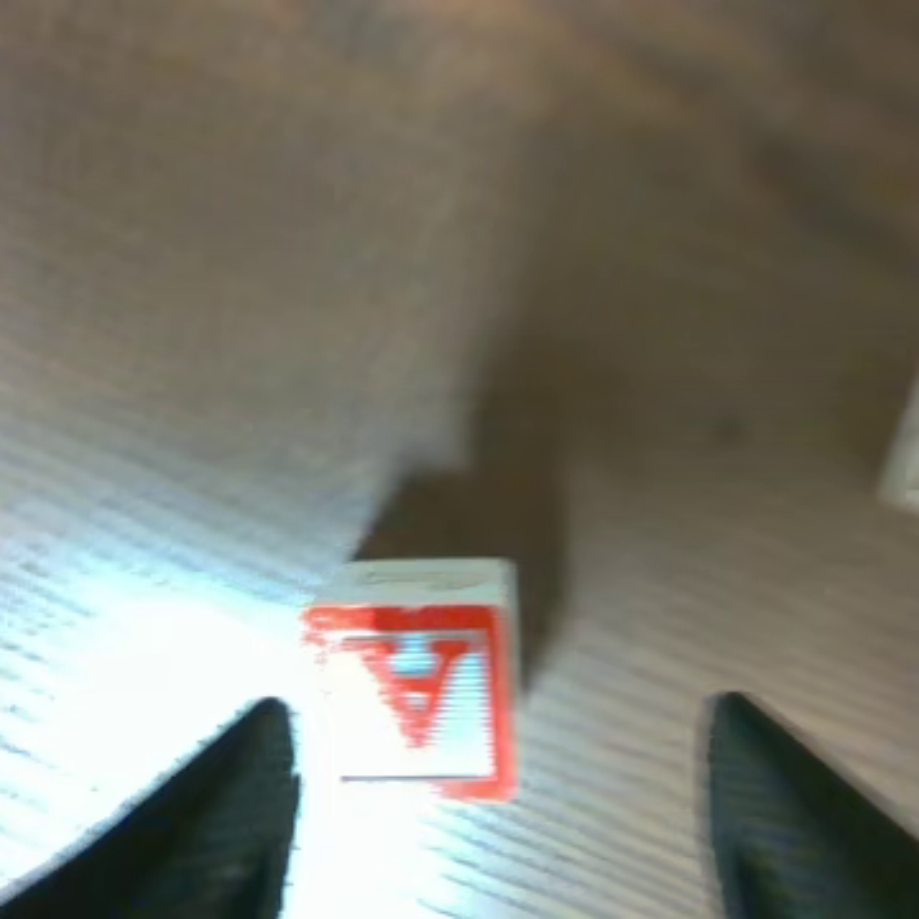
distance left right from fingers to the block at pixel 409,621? left 0.4 inches
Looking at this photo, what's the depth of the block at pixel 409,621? 4.6 inches
